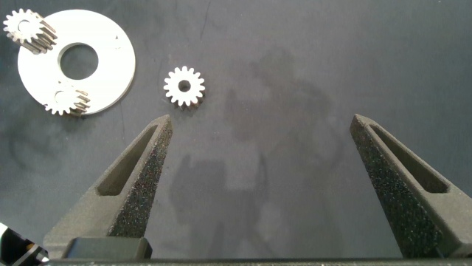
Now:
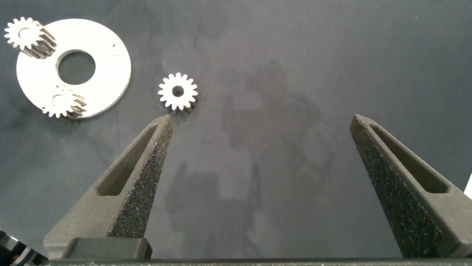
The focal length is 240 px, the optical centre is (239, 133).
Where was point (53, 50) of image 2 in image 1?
[54, 44]
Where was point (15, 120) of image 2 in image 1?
[19, 117]
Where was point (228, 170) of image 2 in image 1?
[237, 167]
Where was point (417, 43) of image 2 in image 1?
[439, 31]
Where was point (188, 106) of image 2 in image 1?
[195, 101]
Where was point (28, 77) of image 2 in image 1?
[30, 72]
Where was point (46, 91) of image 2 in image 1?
[48, 88]
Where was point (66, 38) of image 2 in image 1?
[67, 31]
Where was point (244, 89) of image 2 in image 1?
[253, 83]
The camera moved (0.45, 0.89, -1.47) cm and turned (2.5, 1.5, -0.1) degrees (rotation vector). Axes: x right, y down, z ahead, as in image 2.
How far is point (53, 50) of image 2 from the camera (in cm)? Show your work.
Same point in image 1: (54, 44)
Lens distortion: small
With the camera's turn undone = (54, 44) rotated by (-2.5, -1.5, 0.1) degrees = (47, 54)
Parallax in x = 47 - 53 = -6 px, too small to triangulate
Depth: about 31.7 cm
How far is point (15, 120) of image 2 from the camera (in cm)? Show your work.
Same point in image 1: (19, 117)
Lens distortion: small
With the camera's turn undone = (19, 117) rotated by (-2.5, -1.5, 0.1) degrees = (8, 127)
Parallax in x = 8 - 15 = -7 px, too small to triangulate
Depth: about 30.8 cm
